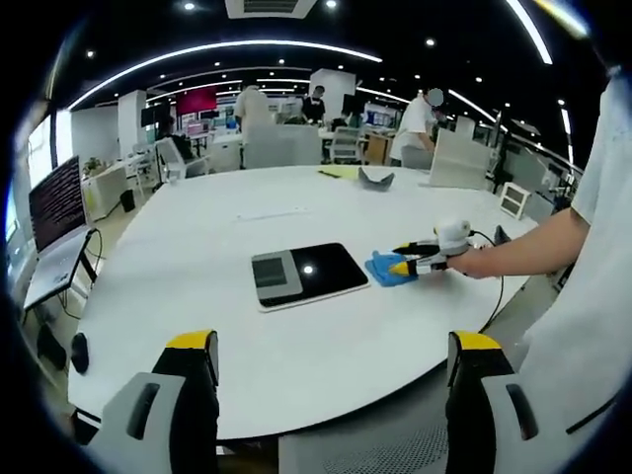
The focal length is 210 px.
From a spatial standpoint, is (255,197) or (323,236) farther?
(255,197)

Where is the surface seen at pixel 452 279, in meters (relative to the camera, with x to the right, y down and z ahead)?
(0.317, 0.096, 0.465)

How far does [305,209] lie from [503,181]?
2.15 meters

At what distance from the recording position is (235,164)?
2.57 meters

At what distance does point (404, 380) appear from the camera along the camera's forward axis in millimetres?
261

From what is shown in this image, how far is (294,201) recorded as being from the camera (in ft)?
2.48

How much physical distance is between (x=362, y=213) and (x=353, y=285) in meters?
0.36

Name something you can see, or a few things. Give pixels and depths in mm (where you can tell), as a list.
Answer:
- blue cleaning cloth (383,269): 460 mm
- long pale strip (269,215): 655 mm
- white round table (197,257): 451 mm
- yellow sheet (341,172): 1141 mm
- mirror (306,275)

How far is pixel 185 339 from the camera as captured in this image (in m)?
0.08

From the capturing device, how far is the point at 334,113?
4.90m

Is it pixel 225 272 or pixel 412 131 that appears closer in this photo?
pixel 225 272

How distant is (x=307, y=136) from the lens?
122.1cm

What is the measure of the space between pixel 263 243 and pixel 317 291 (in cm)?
21.6

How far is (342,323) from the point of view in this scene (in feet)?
1.16

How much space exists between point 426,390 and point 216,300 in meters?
0.41

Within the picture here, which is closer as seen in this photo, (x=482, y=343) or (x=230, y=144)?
(x=482, y=343)

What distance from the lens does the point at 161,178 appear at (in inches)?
106.42

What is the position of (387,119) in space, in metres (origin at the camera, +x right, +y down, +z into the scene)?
(1.698, -3.556, 5.167)
